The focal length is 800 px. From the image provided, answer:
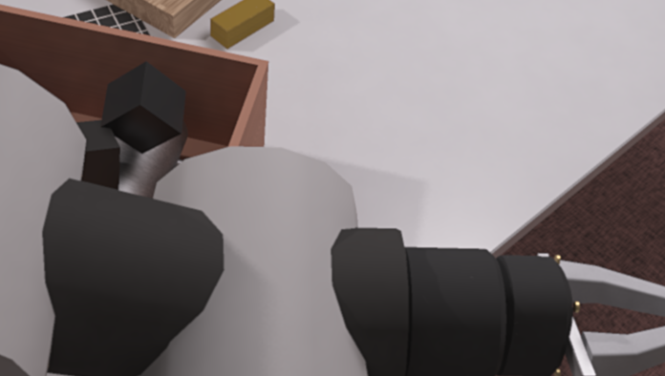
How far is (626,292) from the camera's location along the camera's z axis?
0.408m

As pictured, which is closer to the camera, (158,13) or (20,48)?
(20,48)

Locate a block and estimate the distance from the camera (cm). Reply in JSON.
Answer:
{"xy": [242, 20], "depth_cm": 85.1}

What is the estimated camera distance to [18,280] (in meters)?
0.284

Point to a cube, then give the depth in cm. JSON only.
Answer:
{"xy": [143, 108], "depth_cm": 61.1}

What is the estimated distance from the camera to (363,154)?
79.2cm

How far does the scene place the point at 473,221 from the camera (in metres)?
0.756

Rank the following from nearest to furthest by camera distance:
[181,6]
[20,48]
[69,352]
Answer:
1. [69,352]
2. [20,48]
3. [181,6]

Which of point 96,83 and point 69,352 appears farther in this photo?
point 96,83

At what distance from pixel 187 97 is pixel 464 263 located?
423mm

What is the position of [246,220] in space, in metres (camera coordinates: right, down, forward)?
(-0.039, 0.015, 0.357)

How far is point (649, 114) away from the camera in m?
0.864

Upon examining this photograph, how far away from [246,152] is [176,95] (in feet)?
0.948

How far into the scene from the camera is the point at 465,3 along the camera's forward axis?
0.946 m

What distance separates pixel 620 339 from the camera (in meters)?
0.374

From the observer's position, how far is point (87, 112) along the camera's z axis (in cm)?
77.7

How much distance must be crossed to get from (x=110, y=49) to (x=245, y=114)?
0.150m

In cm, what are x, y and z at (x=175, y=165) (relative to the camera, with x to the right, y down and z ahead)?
(-14.1, -2.0, 71.5)

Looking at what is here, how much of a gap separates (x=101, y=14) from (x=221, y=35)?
0.138 metres
